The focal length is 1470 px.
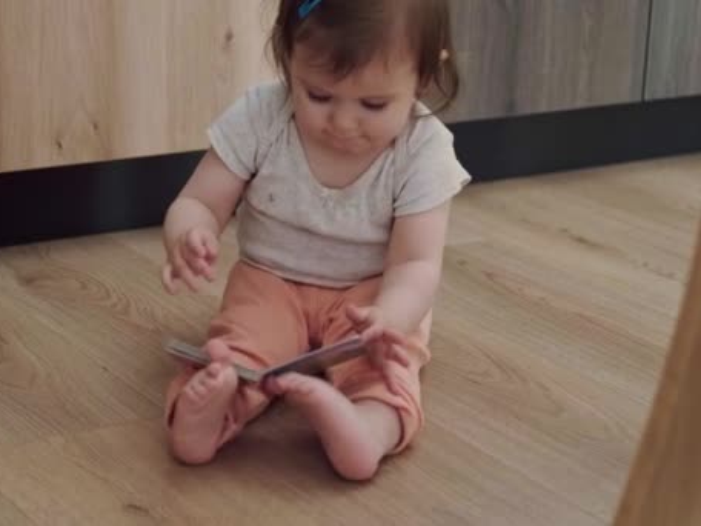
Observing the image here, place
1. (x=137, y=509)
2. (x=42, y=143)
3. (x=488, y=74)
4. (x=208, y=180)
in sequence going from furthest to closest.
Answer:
1. (x=488, y=74)
2. (x=42, y=143)
3. (x=208, y=180)
4. (x=137, y=509)

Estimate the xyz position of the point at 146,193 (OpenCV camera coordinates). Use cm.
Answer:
(-27, -9, 196)

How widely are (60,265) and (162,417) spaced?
1.55 feet

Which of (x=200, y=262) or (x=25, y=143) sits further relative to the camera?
(x=25, y=143)

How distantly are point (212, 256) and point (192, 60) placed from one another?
0.54 metres

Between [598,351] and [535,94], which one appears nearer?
[598,351]

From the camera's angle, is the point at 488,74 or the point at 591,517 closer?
the point at 591,517

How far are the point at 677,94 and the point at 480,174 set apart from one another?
1.10ft

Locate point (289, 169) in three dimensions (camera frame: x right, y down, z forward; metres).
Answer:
(-0.06, -0.09, 1.45)

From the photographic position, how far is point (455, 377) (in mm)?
1518

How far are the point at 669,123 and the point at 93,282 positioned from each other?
43.7 inches

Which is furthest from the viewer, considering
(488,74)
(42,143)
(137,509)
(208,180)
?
(488,74)

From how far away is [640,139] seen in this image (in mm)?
2406

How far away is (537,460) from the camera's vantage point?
1.33 meters

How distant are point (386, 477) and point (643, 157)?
1.27 m

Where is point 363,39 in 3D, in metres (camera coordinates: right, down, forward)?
(0.01, -0.20, 1.30)

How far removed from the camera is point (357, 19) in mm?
1297

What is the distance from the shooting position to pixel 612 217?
2108 millimetres

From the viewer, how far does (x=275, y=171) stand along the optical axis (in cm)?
146

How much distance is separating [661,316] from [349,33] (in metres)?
0.62

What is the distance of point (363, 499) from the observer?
1.25 m

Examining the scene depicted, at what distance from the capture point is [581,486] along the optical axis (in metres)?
1.29

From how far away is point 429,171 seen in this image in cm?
143
